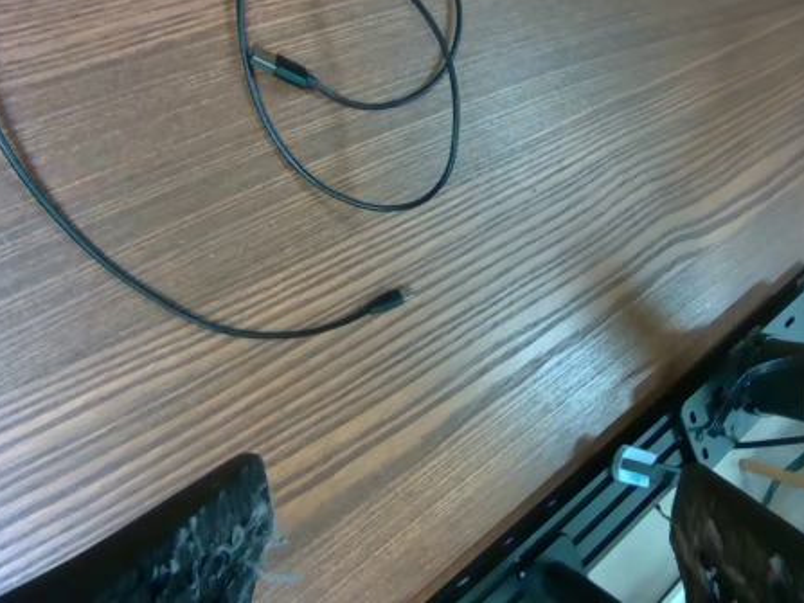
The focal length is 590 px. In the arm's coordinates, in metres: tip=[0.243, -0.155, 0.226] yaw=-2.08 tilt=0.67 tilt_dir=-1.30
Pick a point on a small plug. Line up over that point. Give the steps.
Small plug: pixel (281, 69)
Where the gripper would land: (251, 339)
Error right in the image ≈ 0.013 m
Error up in the image ≈ 0.143 m
Image right, in the arm's axes = (cos(yaw), sin(yaw)) = (cos(-2.08), sin(-2.08)) = (-0.487, -0.873)
Image up, in the arm's axes = (-sin(yaw), cos(yaw)) = (0.873, -0.487)
Move = error right * image right + error up * image up = 0.013 * (-0.487, -0.873) + 0.143 * (0.873, -0.487) = (0.119, -0.081) m
New position = tip + move = (0.243, -0.155) + (0.119, -0.081) = (0.362, -0.236) m
Distance to move = sqrt(0.119^2 + (-0.081)^2) = 0.144 m
Already lined up (within 0.02 m)? 0.144 >= 0.02, so no
